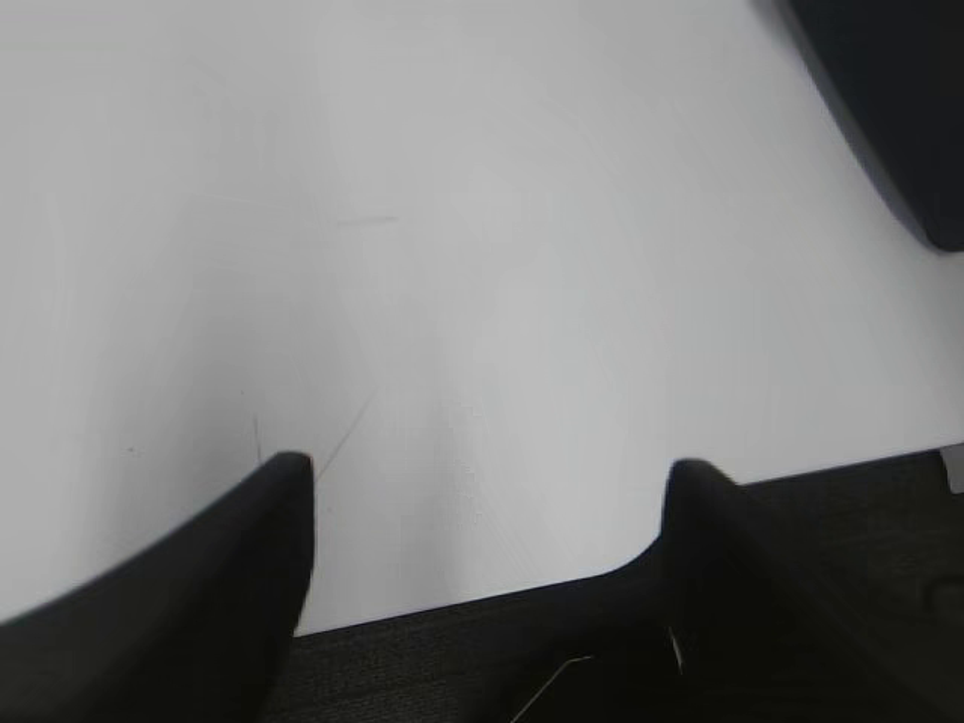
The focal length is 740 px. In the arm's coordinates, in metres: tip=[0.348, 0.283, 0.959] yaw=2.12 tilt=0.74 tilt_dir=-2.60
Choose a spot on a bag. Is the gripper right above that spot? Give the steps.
Bag: at (889, 91)
Spot straight below the gripper: (483, 599)
Offset right in the picture ≈ 0.212 m
Offset up in the picture ≈ 0.257 m
Picture right, in the arm's axes = (cos(yaw), sin(yaw)) = (cos(2.12), sin(2.12)) = (-0.522, 0.853)
Picture up, in the arm's axes = (-sin(yaw), cos(yaw)) = (-0.853, -0.522)
Move = offset right * picture right + offset up * picture up = 0.212 * (-0.522, 0.853) + 0.257 * (-0.853, -0.522) = (-0.330, 0.047) m
New position = tip + move = (0.348, 0.283) + (-0.330, 0.047) = (0.018, 0.330) m
Length of the move = sqrt((-0.330)^2 + 0.047^2) = 0.333 m
Lined up (within 0.02 m)? 0.333 >= 0.02, so no
